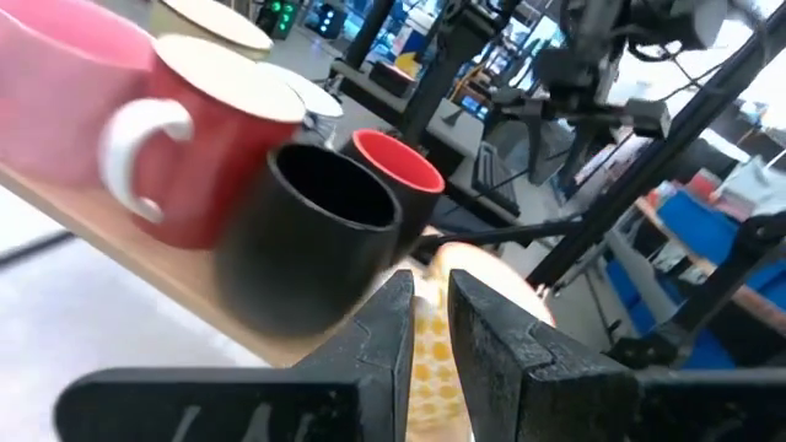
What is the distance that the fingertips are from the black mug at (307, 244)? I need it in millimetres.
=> It measures 117 mm.
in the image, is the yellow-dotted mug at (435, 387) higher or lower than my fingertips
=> The yellow-dotted mug at (435, 387) is lower in the image.
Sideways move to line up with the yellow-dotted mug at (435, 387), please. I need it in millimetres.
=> Looks like 12 mm to the right.
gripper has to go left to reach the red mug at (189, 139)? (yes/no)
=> yes
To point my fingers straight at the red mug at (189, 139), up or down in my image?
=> Up from the camera's view.
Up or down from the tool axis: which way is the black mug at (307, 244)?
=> In gripper coordinates, pointing straight at the black mug at (307, 244) requires the gripper to move down.
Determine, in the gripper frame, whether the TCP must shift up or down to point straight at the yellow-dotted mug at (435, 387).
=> For pointing at the yellow-dotted mug at (435, 387), the required vertical shift in the end effector's frame is down.
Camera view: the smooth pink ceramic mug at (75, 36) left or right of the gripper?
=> The answer is left.
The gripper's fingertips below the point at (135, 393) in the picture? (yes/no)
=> No.
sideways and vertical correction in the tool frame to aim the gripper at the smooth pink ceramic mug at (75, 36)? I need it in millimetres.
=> Shift 229 mm to the left and 85 mm up.
